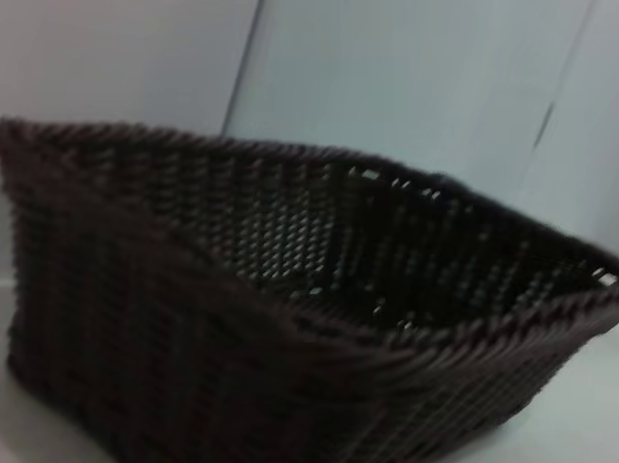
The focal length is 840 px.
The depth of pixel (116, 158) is 0.427 metres.
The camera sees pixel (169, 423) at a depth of 0.324 metres.
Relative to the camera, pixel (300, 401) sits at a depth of 0.284 metres.
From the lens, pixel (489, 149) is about 0.728 metres away.
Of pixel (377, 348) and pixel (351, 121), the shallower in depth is pixel (377, 348).
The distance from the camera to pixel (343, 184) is 0.566 metres.
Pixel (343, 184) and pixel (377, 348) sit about 0.302 metres from each other.
